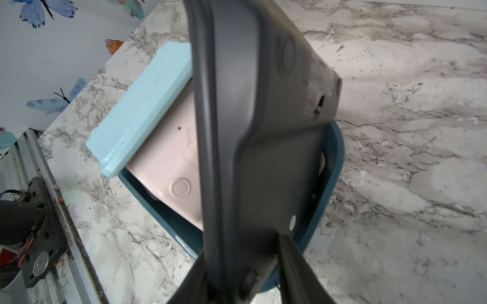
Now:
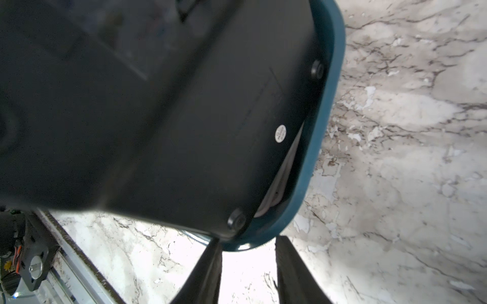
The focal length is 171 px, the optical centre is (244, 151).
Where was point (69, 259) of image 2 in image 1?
[74, 262]
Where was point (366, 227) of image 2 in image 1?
[352, 289]
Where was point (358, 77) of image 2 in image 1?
[354, 161]
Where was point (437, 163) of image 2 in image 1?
[412, 244]
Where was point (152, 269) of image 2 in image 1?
[153, 290]
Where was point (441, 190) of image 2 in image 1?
[415, 268]
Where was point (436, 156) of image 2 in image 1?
[411, 238]
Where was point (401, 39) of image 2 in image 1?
[387, 141]
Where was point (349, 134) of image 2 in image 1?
[344, 204]
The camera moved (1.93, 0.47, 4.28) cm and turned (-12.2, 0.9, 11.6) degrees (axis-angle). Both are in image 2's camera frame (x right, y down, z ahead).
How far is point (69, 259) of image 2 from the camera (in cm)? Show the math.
Same point in image 1: (74, 262)
Lens distortion: small, but non-square pixels can throw off triangulation
Depth ≈ 24.1 cm
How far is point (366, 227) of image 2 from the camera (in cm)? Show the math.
Same point in image 1: (352, 289)
Lens distortion: small, but non-square pixels can throw off triangulation
Depth ≈ 13.1 cm
